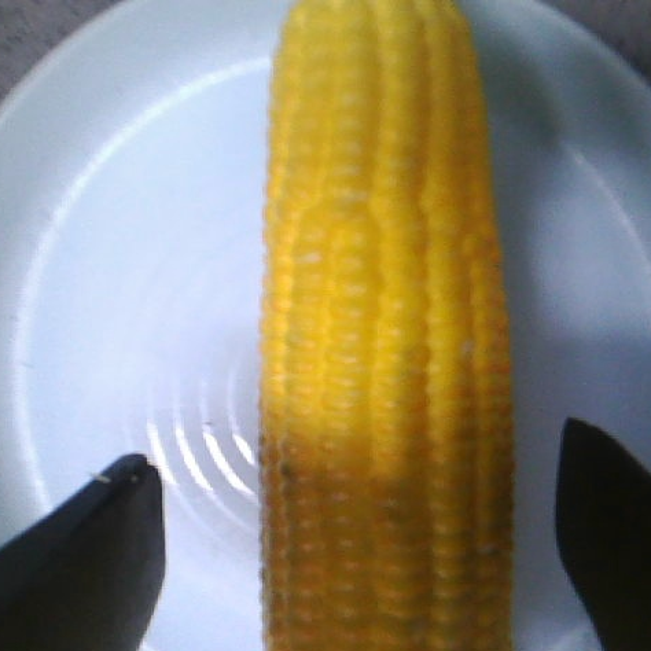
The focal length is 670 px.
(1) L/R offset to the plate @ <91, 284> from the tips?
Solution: Left: 6.7 cm.
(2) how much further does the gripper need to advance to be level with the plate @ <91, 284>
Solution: 6.0 cm.
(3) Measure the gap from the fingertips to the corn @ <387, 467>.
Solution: 1.5 cm.
